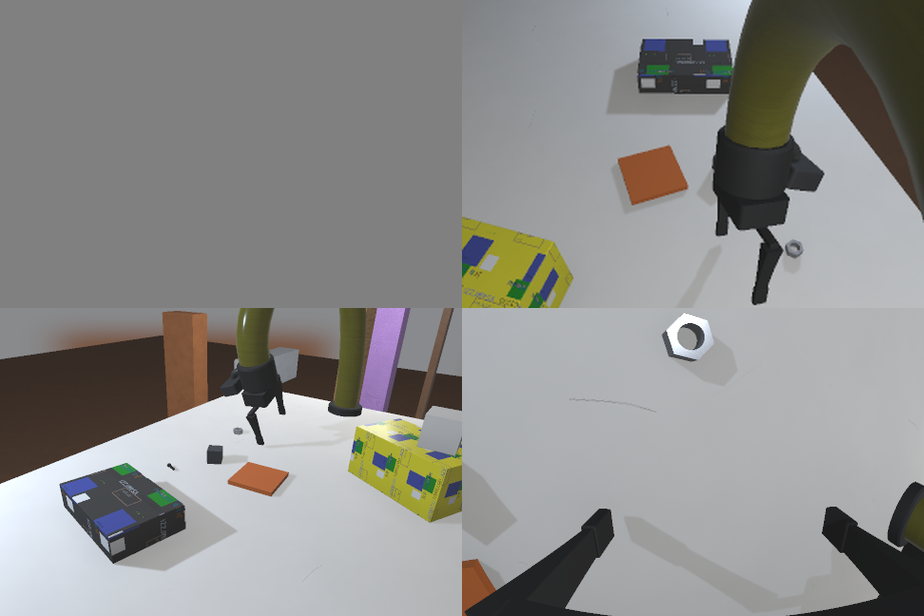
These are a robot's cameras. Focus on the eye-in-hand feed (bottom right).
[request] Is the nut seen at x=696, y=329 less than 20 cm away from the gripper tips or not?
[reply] yes
